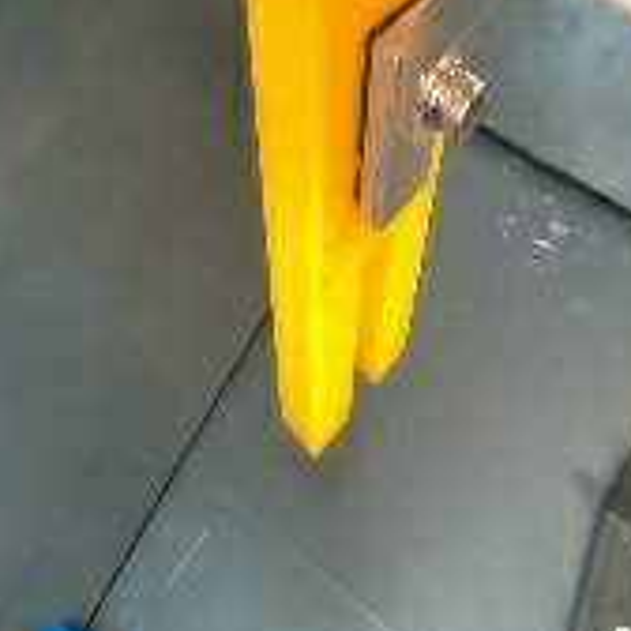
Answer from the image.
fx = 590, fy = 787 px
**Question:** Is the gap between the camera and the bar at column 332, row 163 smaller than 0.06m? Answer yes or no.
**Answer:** no

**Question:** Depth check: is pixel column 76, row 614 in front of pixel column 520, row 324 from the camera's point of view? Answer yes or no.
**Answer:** yes

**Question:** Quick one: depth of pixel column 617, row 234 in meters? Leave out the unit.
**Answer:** 0.388

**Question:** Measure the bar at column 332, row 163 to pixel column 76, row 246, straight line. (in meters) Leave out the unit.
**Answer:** 0.188

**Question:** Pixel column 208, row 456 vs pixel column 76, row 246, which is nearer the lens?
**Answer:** pixel column 76, row 246

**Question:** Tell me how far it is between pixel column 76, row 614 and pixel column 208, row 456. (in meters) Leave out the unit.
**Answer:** 0.088

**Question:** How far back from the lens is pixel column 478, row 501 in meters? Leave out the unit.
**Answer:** 0.329

